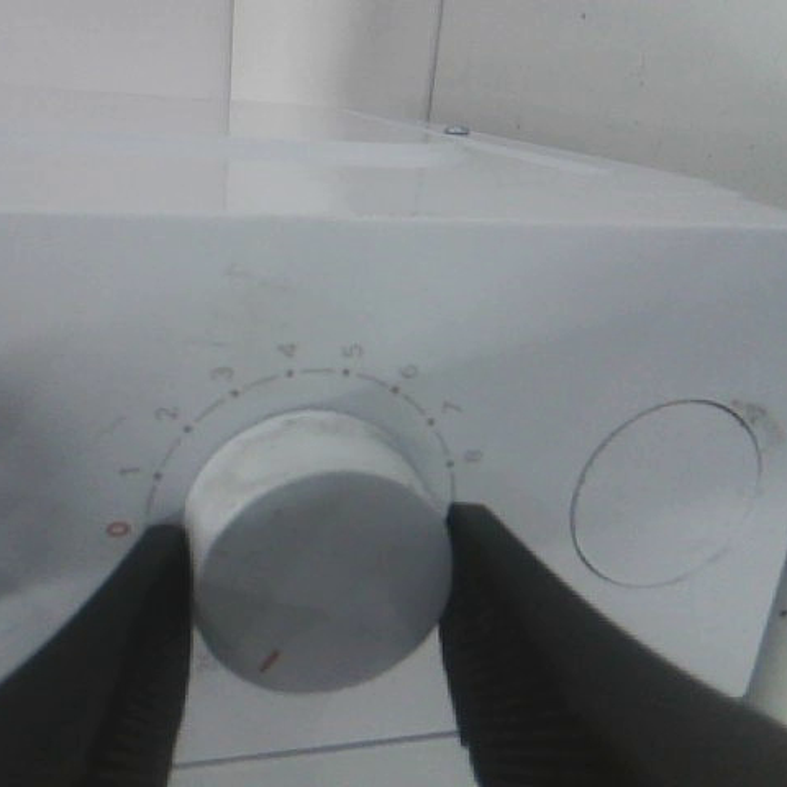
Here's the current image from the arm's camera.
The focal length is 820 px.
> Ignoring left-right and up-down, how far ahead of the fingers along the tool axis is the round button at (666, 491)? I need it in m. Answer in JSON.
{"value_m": 0.020}
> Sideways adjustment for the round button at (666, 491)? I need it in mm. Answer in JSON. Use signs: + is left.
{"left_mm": -62}
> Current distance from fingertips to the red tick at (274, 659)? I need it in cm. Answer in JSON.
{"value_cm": 1.3}
